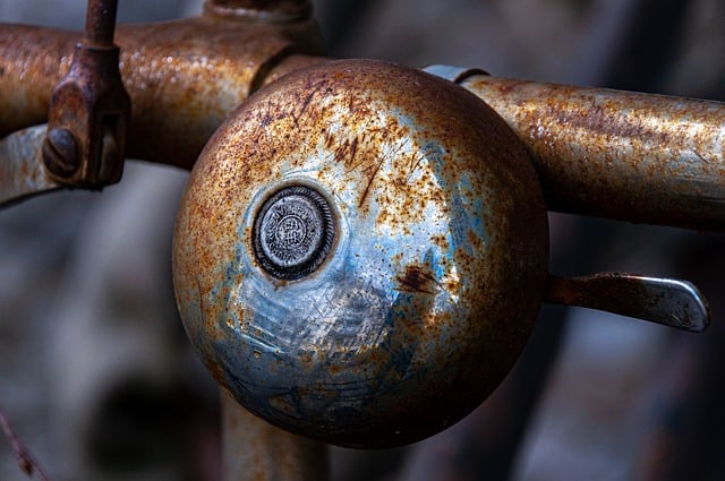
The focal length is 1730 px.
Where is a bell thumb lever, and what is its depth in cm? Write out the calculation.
Position in the image: (634, 298)
Endpoints: (547, 284), (709, 311)
Span in the image = sqrt((709 - 547)^2 + (311 - 284)^2) = 164 px
Physical span ≈ 2.4 cm
Depth = focal length * physical span / span in the image = 1730 * 2.4 / 164 = 25.3 cm
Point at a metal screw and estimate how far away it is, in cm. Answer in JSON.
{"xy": [61, 152], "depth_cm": 28.8}
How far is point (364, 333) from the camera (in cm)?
24.2
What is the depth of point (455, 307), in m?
0.241
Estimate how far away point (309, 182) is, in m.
0.244
